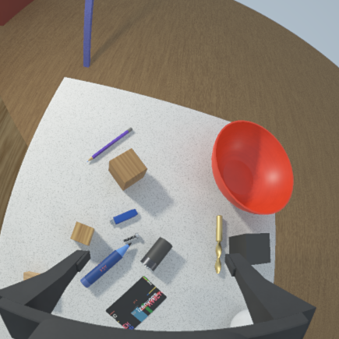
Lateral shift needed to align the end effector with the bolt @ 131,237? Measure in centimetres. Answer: left: 5.3
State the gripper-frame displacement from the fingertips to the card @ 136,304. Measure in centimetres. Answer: left: 4.5, then down: 16.8, then forward: 14.9
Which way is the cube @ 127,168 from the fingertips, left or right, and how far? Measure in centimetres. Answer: left: 5.9
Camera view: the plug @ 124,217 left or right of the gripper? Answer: left
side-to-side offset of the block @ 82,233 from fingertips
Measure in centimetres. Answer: left: 11.8
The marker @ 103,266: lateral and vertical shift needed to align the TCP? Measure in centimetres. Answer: left: 8.9, then down: 9.9
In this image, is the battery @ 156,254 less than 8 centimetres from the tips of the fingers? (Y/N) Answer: N
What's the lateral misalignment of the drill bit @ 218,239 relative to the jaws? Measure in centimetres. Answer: right: 9.0
